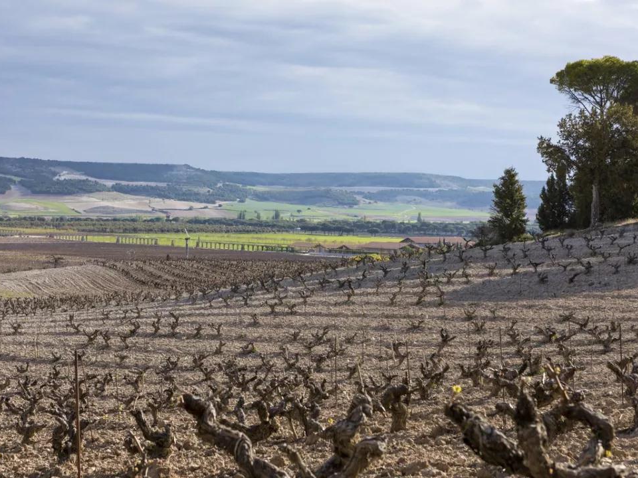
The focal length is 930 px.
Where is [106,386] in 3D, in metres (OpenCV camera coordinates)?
(-4.48, 3.11, 19.63)

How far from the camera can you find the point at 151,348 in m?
25.6

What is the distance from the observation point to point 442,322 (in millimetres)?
26545

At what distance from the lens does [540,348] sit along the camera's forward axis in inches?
840

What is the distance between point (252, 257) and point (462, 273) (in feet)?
151

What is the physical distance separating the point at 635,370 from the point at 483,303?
14.7m

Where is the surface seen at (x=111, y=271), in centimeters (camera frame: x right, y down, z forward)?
(-1395, 217, 6263)

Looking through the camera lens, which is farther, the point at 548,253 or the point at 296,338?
the point at 548,253

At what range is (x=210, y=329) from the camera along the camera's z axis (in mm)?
28251

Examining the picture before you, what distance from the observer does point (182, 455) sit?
40.8 feet

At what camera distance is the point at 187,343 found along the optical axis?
26.0 meters

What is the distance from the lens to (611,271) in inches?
1271

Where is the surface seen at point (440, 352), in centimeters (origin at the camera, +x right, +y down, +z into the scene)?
(282, 262, 2147)

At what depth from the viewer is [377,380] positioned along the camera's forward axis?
1823cm

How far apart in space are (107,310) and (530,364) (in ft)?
77.4

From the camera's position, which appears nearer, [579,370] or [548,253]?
[579,370]

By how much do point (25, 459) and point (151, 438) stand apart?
2485 millimetres

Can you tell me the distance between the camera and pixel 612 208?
151 feet

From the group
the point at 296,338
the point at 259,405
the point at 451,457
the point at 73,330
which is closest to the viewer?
the point at 451,457

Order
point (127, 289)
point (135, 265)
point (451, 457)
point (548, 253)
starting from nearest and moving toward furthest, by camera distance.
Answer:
point (451, 457) → point (548, 253) → point (127, 289) → point (135, 265)

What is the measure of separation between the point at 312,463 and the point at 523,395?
15.3 feet

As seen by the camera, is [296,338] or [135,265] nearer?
[296,338]

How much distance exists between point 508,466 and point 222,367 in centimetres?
1447
